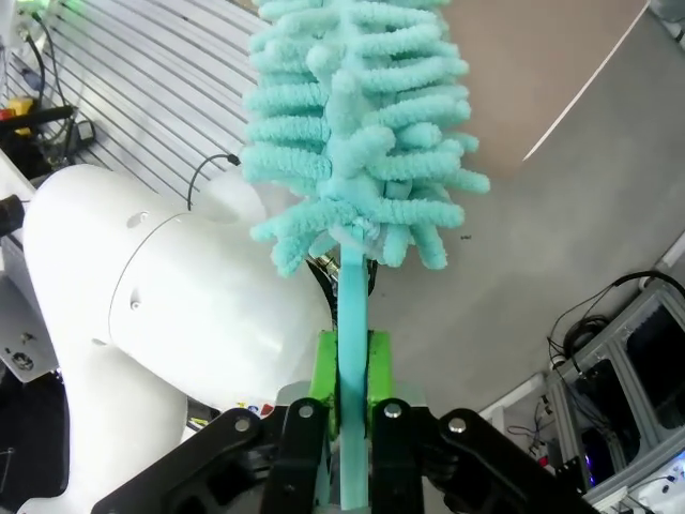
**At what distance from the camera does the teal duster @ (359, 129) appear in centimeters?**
9.9 centimetres

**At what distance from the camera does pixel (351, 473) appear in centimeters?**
12.3 centimetres

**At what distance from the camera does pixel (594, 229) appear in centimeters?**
111.4 centimetres

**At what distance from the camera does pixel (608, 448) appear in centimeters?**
121.4 centimetres

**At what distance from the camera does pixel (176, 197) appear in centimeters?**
64.2 centimetres

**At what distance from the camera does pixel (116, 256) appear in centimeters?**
20.5 centimetres

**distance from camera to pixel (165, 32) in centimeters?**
51.9 centimetres

